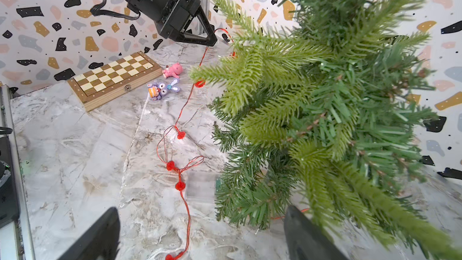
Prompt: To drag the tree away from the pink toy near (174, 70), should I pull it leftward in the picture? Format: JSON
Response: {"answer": "no"}

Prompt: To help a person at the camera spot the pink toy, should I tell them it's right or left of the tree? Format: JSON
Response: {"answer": "left"}

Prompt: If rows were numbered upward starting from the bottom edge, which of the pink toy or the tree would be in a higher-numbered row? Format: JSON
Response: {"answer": "the pink toy"}

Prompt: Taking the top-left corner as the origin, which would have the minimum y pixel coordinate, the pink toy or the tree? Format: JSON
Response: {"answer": "the pink toy"}

